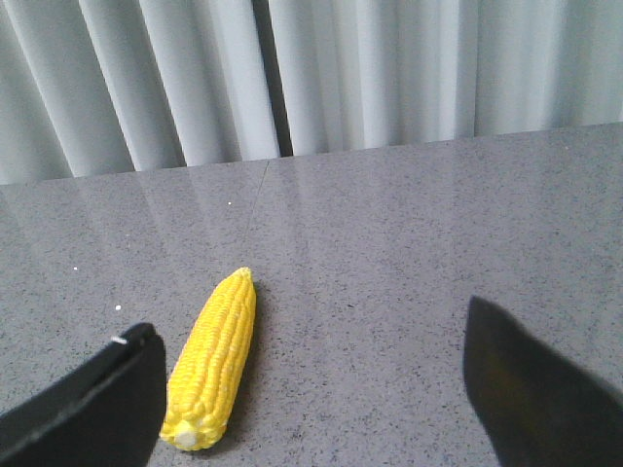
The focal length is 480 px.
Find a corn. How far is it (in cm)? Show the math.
Location: (204, 381)
Endpoints: (183, 349), (242, 366)
Span in pixels = √((242 − 183)² + (366 − 349)²) = 61 px
True span ≈ 4.5 cm
Depth = focal length × true span / span in pixels = 480 × 4.5 / 61 = 35.4 cm
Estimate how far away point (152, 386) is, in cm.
10.6
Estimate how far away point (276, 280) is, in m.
0.486
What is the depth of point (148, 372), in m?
0.104
